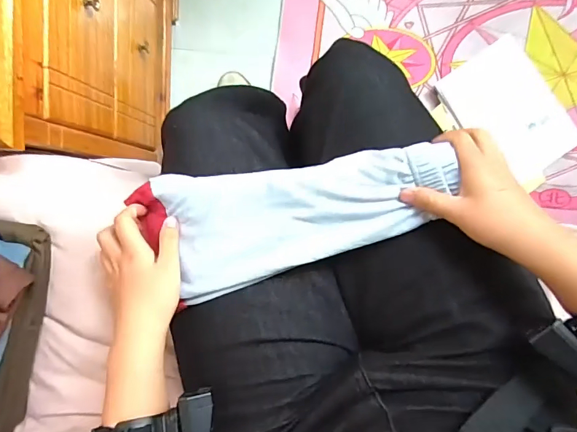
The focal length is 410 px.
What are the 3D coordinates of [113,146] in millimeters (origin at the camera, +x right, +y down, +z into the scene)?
(-304, -120, 712)

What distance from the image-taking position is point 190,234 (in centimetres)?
41.6

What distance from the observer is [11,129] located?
0.455m

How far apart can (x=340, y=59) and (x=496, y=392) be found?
371 millimetres

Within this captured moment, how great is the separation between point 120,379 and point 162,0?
0.820 m

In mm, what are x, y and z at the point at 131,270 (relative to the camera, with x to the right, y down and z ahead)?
(-154, 54, 401)

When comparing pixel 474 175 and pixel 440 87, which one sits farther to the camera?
pixel 440 87

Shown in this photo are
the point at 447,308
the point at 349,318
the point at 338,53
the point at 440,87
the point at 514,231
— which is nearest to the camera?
the point at 514,231

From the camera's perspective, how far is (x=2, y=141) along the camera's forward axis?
449 millimetres

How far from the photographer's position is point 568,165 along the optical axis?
93.1 cm

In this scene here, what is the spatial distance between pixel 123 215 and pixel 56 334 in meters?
0.202

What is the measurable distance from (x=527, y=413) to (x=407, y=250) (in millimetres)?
171

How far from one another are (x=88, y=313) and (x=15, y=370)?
0.102 metres

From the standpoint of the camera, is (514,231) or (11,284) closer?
(514,231)

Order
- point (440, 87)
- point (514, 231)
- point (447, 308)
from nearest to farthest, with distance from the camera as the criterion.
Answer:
point (514, 231), point (447, 308), point (440, 87)

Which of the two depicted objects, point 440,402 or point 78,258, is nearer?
point 440,402

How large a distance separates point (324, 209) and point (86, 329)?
339 millimetres

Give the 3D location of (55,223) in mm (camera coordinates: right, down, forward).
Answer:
(-285, 9, 502)

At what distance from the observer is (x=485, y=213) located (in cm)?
35.2

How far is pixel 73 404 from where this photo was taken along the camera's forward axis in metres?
0.508

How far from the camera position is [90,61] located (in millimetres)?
638

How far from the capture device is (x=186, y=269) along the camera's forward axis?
408 mm

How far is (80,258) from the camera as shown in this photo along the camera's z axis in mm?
507
